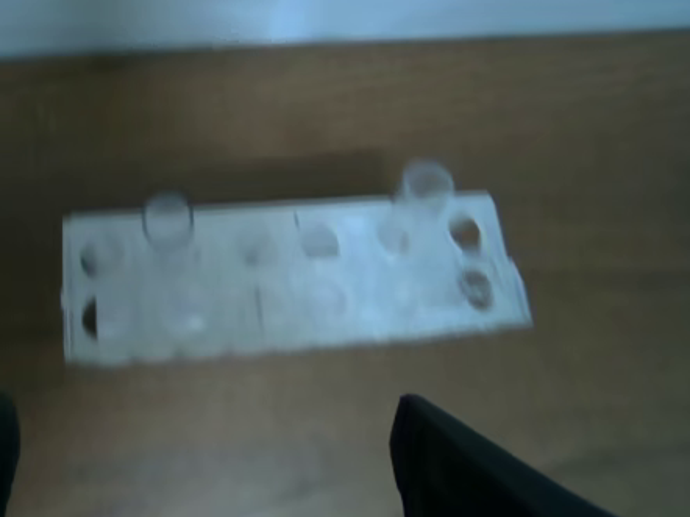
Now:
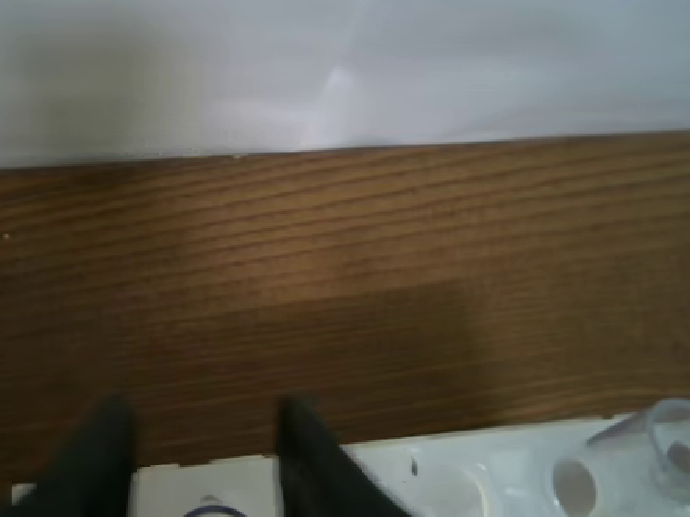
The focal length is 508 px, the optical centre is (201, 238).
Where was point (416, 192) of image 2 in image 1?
[357, 79]
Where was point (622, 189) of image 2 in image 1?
[525, 79]
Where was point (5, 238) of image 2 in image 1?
[40, 107]
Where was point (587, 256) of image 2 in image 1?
[486, 130]
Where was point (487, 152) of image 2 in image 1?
[420, 47]
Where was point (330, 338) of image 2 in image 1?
[279, 183]
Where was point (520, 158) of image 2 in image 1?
[446, 53]
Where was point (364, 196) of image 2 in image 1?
[315, 80]
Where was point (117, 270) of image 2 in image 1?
[123, 133]
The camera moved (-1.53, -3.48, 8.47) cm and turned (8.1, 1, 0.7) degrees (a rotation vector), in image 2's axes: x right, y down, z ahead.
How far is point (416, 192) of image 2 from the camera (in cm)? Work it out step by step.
Same point in image 1: (357, 79)
Lens distortion: small
Corrected for the turn = (357, 79) rotated by (-8.1, -1, -0.7) degrees = (341, 154)
Shift in x = 341 − 416 = -75 px
Pixels from centre = 341 − 201 = 140 px
Depth = (focal length × move right − pixels from centre × move ahead) ÷ shift = (508 × (-1.53) − 140 × 8.47) ÷ (-75) = (-777.24 − 1185.8) ÷ (-75) = -1963.04 ÷ (-75) = 26.2 cm
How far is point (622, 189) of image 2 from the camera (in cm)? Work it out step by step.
Same point in image 1: (525, 79)
Lens distortion: small
Corrected for the turn = (525, 79) rotated by (-8.1, -1, -0.7) degrees = (501, 153)
Shift in x = 501 − 622 = -121 px
Pixels from centre = 501 − 201 = 300 px
Depth = (focal length × move right − pixels from centre × move ahead) ÷ shift = (508 × (-1.53) − 300 × 8.47) ÷ (-121) = (-777.24 − 2541) ÷ (-121) = -3318.24 ÷ (-121) = 27.4 cm
